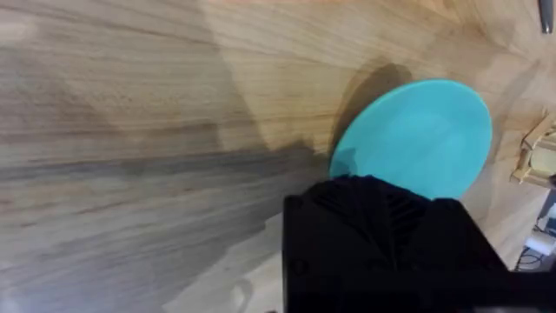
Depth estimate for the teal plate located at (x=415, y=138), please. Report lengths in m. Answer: ~0.215 meters.
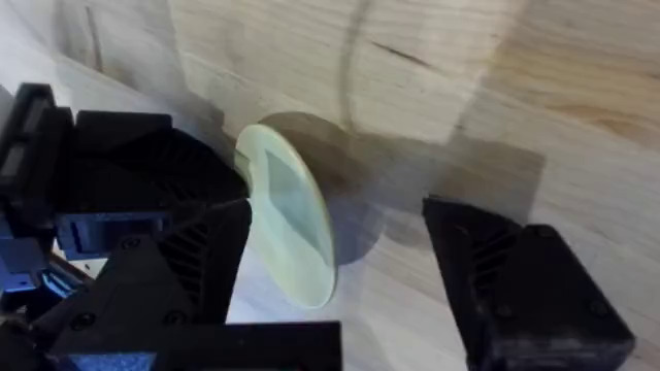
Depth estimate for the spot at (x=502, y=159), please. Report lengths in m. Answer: ~0.182 meters.
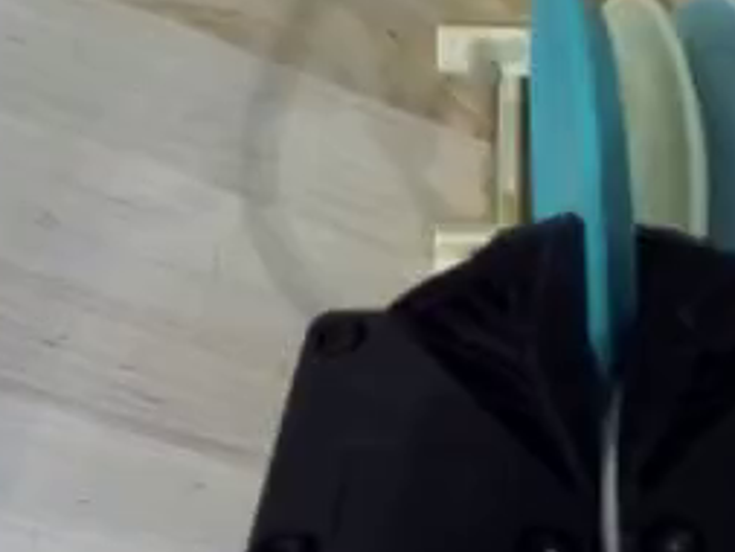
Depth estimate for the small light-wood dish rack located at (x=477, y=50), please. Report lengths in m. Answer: ~0.331 meters.
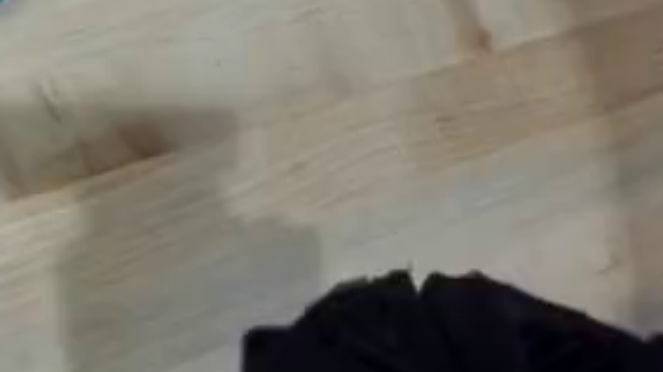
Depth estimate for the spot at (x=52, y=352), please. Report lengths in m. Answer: ~0.350 meters.
